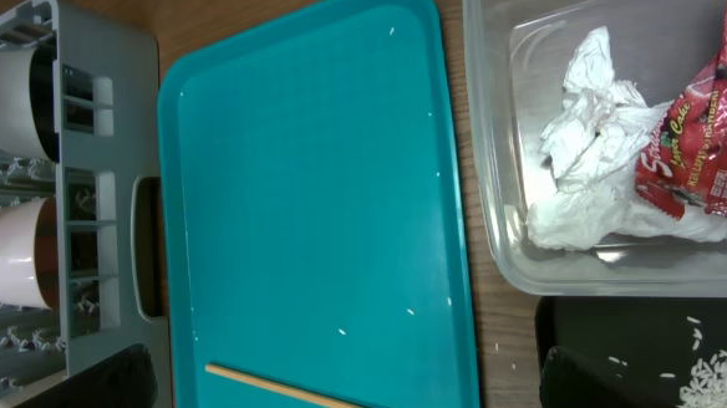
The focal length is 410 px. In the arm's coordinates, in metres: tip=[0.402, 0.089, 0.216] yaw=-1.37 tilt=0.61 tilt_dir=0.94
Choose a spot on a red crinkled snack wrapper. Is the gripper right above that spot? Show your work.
Red crinkled snack wrapper: pixel (691, 159)
Going straight down, the gripper lands at: (477, 269)
Gap right in the image ≈ 0.111 m
Gap up in the image ≈ 0.066 m
Image right, in the arm's axes = (cos(yaw), sin(yaw)) = (cos(-1.37), sin(-1.37)) = (0.199, -0.980)
Image up, in the arm's axes = (-sin(yaw), cos(yaw)) = (0.980, 0.199)
Move = gap right * image right + gap up * image up = 0.111 * (0.199, -0.980) + 0.066 * (0.980, 0.199) = (0.087, -0.096) m
Goal = tip + move = (0.402, 0.089) + (0.087, -0.096) = (0.489, -0.007) m
Distance to move = sqrt(0.087^2 + (-0.096)^2) = 0.130 m
Lined up (within 0.02 m)? 0.130 >= 0.02, so no
